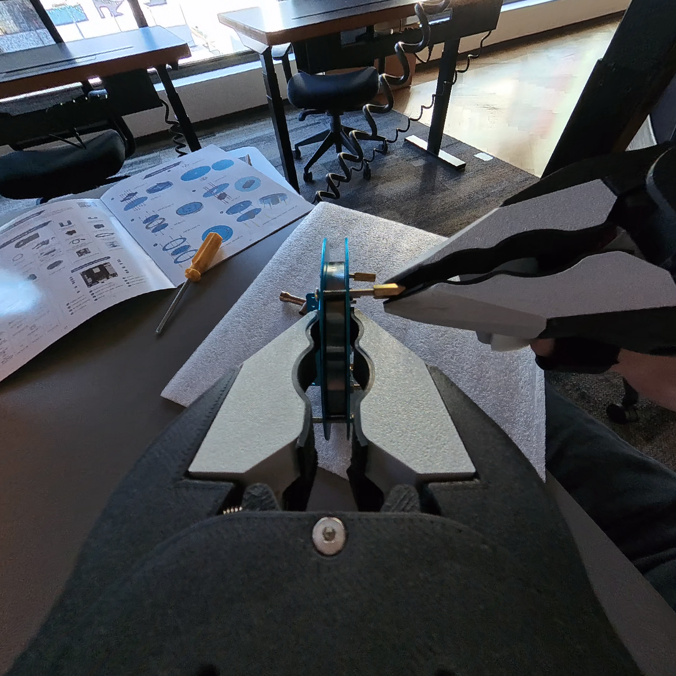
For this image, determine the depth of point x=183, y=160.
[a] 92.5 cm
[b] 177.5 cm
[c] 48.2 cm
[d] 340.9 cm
[c]

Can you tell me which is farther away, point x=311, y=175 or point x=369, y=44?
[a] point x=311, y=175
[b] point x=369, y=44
[a]

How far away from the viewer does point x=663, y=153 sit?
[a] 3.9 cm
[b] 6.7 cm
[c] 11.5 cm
[c]

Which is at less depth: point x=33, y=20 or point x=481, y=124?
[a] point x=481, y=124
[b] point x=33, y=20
[b]

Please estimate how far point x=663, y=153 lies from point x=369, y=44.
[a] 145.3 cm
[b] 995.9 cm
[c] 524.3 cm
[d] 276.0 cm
[a]

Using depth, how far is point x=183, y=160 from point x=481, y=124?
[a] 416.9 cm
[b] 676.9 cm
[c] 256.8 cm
[c]

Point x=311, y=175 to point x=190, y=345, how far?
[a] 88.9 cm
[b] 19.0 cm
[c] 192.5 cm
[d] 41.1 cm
[c]

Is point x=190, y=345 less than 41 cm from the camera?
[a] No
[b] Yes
[b]

